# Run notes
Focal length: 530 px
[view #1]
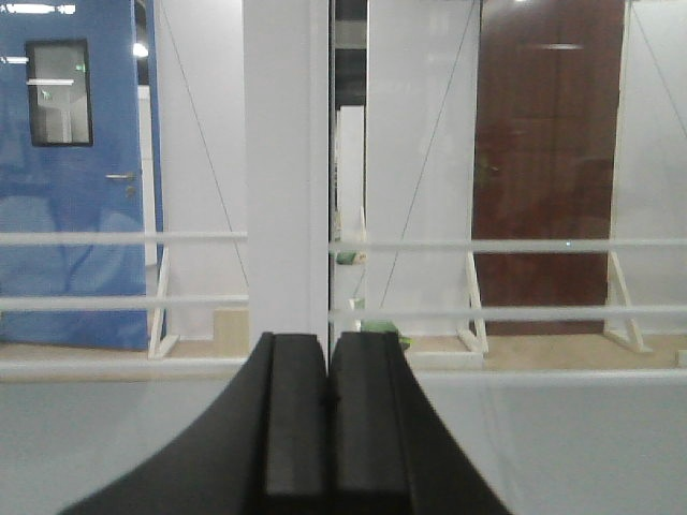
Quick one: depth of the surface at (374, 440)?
3.2 inches.

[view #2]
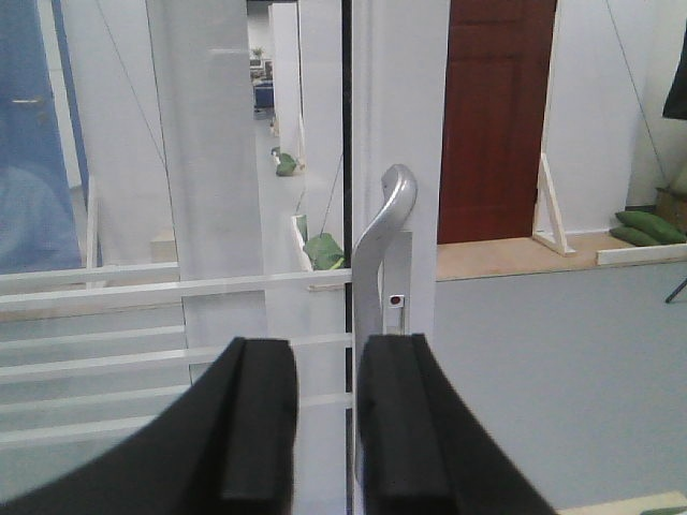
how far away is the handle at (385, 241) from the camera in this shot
19.9 inches.

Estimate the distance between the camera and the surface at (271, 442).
3.3 inches.

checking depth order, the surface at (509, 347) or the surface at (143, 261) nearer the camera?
The surface at (143, 261).

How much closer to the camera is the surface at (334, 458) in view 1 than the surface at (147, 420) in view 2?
18.9 inches.

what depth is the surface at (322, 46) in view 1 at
20.1 inches.

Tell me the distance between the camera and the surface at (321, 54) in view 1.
20.1 inches.

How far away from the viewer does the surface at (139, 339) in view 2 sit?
21.1 inches.

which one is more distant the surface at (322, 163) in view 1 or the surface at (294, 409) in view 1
The surface at (322, 163) in view 1.

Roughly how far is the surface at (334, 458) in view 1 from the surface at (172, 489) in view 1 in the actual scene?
0.9 inches.

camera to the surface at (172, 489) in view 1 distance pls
2.7 inches.

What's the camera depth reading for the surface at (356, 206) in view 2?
21.1 inches.

